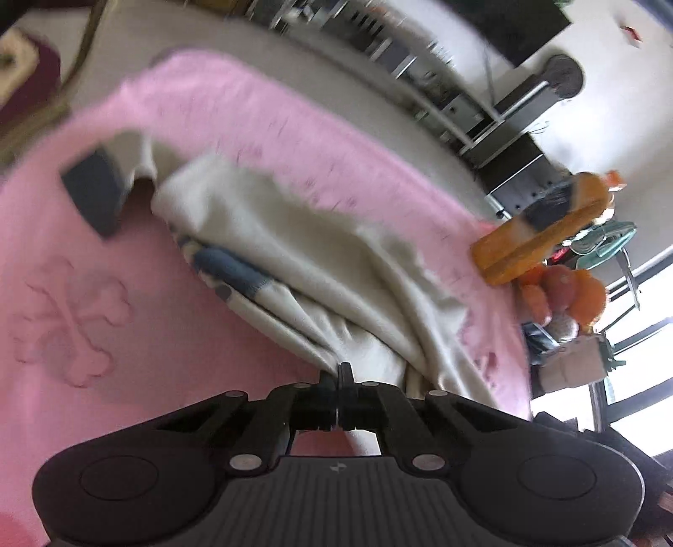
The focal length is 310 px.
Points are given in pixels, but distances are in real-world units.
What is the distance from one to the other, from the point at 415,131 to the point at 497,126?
2.010ft

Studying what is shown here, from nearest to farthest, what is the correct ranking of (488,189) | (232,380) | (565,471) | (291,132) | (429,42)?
(565,471), (232,380), (291,132), (429,42), (488,189)

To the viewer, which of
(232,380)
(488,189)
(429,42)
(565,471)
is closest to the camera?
(565,471)

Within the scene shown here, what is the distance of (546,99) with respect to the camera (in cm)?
151.1

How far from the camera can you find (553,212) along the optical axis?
1.256 feet

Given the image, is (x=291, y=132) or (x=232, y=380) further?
(x=291, y=132)

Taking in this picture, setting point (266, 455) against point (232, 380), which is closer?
point (266, 455)

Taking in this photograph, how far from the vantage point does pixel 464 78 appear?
5.529 ft

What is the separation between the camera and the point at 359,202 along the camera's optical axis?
0.351 metres

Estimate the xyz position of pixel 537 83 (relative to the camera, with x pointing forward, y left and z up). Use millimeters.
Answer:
(1469, -1377, 1474)

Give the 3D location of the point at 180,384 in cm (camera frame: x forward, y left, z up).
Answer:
(16.5, 9.5, -5.4)

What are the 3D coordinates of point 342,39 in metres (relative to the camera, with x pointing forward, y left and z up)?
(1.536, -0.020, 1.659)

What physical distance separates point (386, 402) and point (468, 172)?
93.58 inches

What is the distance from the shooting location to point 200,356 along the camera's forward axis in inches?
7.09

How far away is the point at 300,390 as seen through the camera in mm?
102

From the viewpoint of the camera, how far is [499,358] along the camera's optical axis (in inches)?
15.34

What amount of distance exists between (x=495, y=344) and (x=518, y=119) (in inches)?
83.68

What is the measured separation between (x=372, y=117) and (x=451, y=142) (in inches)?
32.49

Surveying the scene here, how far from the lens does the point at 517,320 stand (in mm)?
479

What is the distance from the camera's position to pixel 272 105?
0.348 metres

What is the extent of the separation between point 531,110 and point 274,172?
2270 mm

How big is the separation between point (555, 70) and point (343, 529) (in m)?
2.619

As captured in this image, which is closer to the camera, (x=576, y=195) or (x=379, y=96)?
(x=576, y=195)
